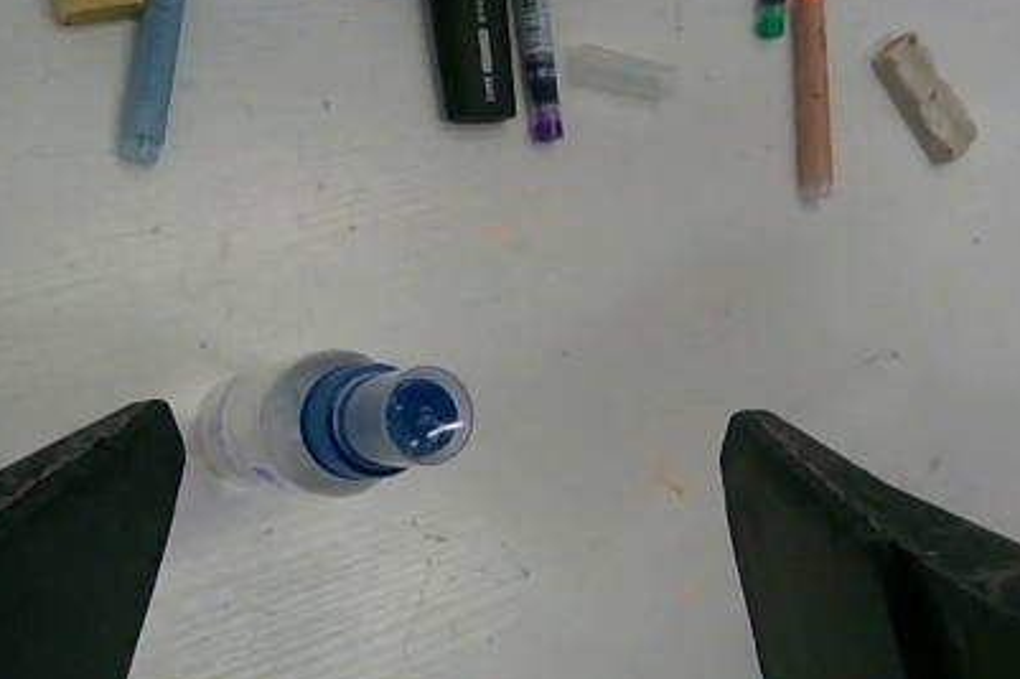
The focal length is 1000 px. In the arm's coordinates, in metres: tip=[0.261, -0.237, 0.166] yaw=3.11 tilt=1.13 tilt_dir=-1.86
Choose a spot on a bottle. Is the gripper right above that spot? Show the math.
Bottle: pixel (329, 423)
Where the gripper would land: (387, 436)
Offset right in the image: about -0.004 m
Offset up in the image: about 0.003 m
Image right, in the arm's axes = (cos(yaw), sin(yaw)) = (cos(3.11), sin(3.11)) = (-1.000, 0.032)
Image up, in the arm's axes = (-sin(yaw), cos(yaw)) = (-0.032, -1.000)
Move = offset right * image right + offset up * image up = -0.004 * (-1.000, 0.032) + 0.003 * (-0.032, -1.000) = (0.004, -0.003) m
Goal = tip + move = (0.261, -0.237) + (0.004, -0.003) = (0.265, -0.240) m
Length of the move = sqrt(0.004^2 + (-0.003)^2) = 0.005 m
Lined up (within 0.02 m)? 0.005 < 0.02, so yes
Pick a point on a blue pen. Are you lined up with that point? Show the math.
Blue pen: pixel (153, 67)
Where the gripper would land: (387, 436)
Offset right in the image: about -0.026 m
Offset up in the image: about 0.105 m
Image right, in the arm's axes = (cos(yaw), sin(yaw)) = (cos(3.11), sin(3.11)) = (-1.000, 0.032)
Image up, in the arm's axes = (-sin(yaw), cos(yaw)) = (-0.032, -1.000)
Move = offset right * image right + offset up * image up = -0.026 * (-1.000, 0.032) + 0.105 * (-0.032, -1.000) = (0.023, -0.106) m
Goal = tip + move = (0.261, -0.237) + (0.023, -0.106) = (0.284, -0.343) m
Length of the move = sqrt(0.023^2 + (-0.106)^2) = 0.108 m
Lined up (within 0.02 m)? 0.108 >= 0.02, so no
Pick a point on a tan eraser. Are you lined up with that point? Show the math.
Tan eraser: pixel (934, 110)
Where the gripper would land: (387, 436)
Offset right in the image: about 0.281 m
Offset up in the image: about 0.147 m
Image right, in the arm's axes = (cos(yaw), sin(yaw)) = (cos(3.11), sin(3.11)) = (-1.000, 0.032)
Image up, in the arm's axes = (-sin(yaw), cos(yaw)) = (-0.032, -1.000)
Move = offset right * image right + offset up * image up = 0.281 * (-1.000, 0.032) + 0.147 * (-0.032, -1.000) = (-0.286, -0.138) m
Goal = tip + move = (0.261, -0.237) + (-0.286, -0.138) = (-0.025, -0.375) m
Length of the move = sqrt((-0.286)^2 + (-0.138)^2) = 0.318 m
Lined up (within 0.02 m)? 0.318 >= 0.02, so no
